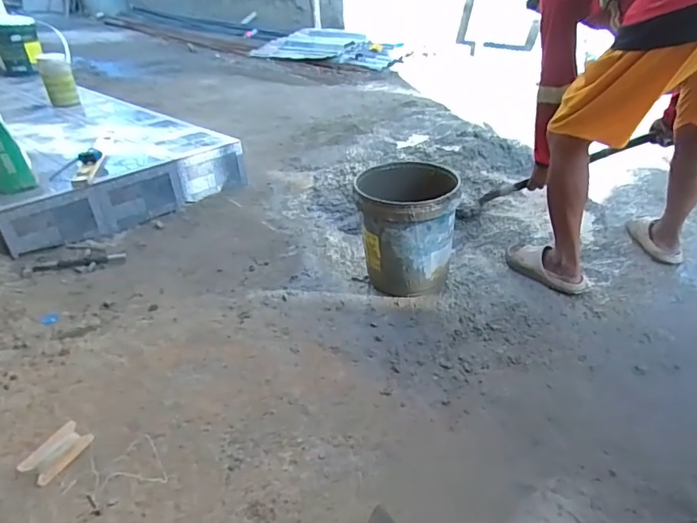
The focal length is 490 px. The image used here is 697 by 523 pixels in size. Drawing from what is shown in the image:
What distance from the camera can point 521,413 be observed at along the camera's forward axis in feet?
3.573

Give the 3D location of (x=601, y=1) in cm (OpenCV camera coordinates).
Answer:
(64.0, -65.3, 118.7)

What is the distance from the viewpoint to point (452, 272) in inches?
61.04

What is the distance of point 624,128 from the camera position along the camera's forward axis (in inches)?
44.94

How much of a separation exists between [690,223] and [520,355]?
106.6cm

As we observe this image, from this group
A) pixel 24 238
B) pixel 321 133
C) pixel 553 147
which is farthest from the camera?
pixel 321 133

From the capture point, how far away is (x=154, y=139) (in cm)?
219.5

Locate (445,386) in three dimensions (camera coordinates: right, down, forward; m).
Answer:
(0.239, 0.302, 1.167)

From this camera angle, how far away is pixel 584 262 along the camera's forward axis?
1583 mm

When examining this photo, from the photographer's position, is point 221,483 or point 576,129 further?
point 576,129

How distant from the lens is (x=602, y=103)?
113.6cm

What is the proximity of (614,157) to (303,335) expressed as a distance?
5.772 ft

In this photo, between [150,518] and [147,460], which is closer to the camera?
[150,518]

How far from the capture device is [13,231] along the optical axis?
171.8cm

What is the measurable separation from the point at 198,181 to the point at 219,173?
10.0 centimetres

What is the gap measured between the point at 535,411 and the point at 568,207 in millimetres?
599

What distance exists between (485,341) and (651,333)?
46.2cm

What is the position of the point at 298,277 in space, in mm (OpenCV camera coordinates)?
(-154, 51, 1615)

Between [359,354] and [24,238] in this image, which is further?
[24,238]

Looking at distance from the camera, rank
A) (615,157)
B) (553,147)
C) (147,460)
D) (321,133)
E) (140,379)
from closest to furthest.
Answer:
1. (147,460)
2. (140,379)
3. (553,147)
4. (615,157)
5. (321,133)

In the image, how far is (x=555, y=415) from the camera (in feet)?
3.515

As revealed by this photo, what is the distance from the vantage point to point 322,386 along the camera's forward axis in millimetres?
1167

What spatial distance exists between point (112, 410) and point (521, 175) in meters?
1.892
